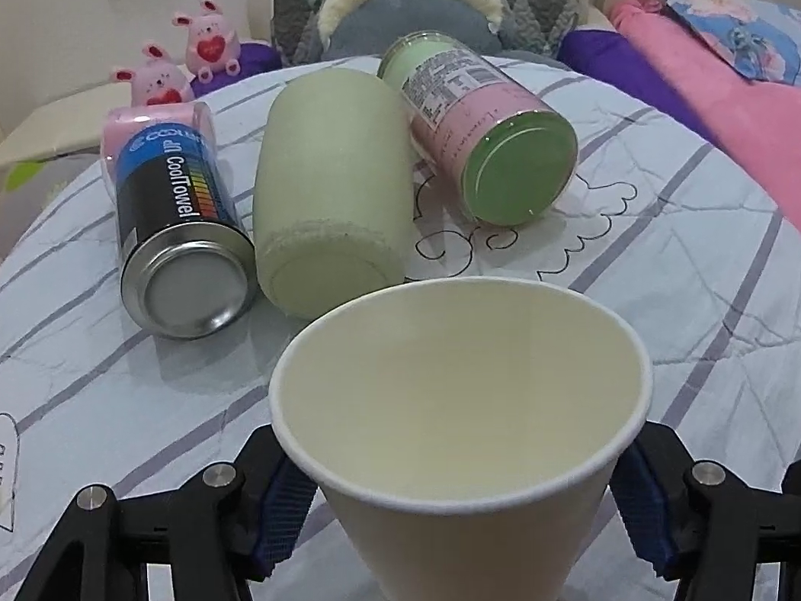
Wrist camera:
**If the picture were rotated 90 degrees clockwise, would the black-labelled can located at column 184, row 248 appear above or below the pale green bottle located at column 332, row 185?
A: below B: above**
B

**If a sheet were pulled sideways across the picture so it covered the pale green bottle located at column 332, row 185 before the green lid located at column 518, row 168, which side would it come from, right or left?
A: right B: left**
B

